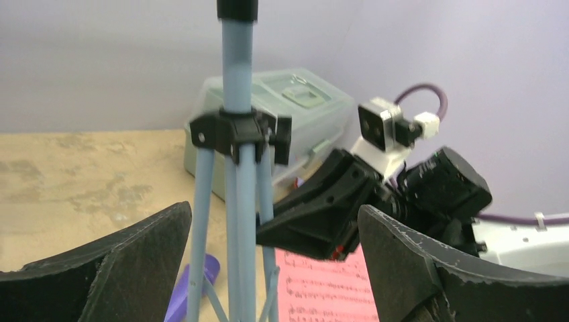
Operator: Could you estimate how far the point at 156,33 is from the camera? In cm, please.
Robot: 55 cm
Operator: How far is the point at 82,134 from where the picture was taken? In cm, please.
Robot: 58 cm
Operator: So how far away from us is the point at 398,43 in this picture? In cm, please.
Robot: 74 cm
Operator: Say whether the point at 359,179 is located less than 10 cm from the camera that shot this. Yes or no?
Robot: no
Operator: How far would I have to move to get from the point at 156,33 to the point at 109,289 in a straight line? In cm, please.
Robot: 59 cm
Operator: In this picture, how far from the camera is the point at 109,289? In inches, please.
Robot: 3 in
